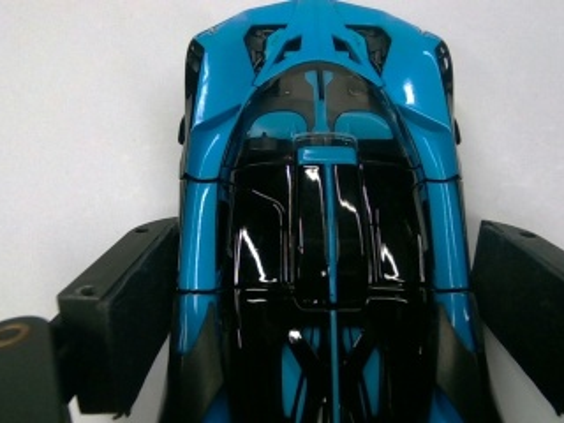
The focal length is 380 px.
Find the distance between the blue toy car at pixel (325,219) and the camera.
~7.4 cm.
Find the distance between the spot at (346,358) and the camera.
~7.2 cm.
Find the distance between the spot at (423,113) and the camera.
~8.2 cm.
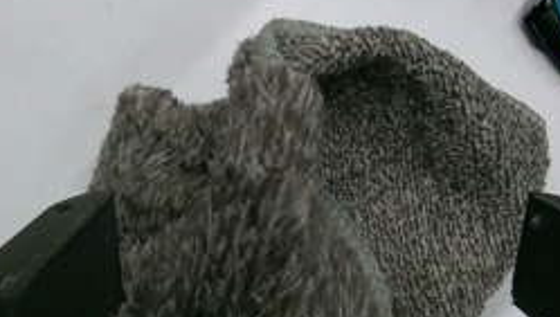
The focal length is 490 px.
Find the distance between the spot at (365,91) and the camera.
~15.1 cm.
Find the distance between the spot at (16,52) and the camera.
~19.3 cm.
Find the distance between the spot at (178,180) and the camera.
~13.4 cm.
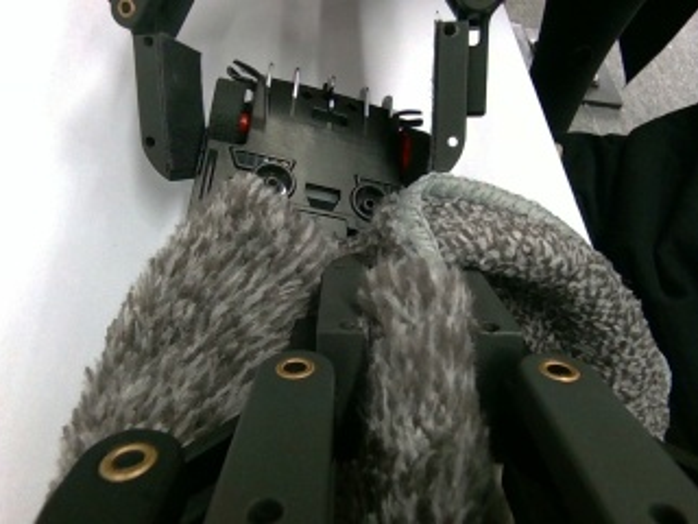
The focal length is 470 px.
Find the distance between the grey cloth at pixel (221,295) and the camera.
~8.2 cm.
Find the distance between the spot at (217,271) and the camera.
~8.3 cm.
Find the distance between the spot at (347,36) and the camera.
~21.7 cm.
